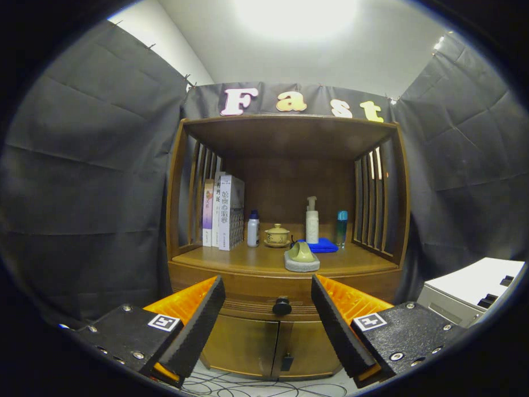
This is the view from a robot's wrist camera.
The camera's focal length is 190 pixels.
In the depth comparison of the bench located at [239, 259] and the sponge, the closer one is the sponge.
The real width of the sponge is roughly 2.8 inches.
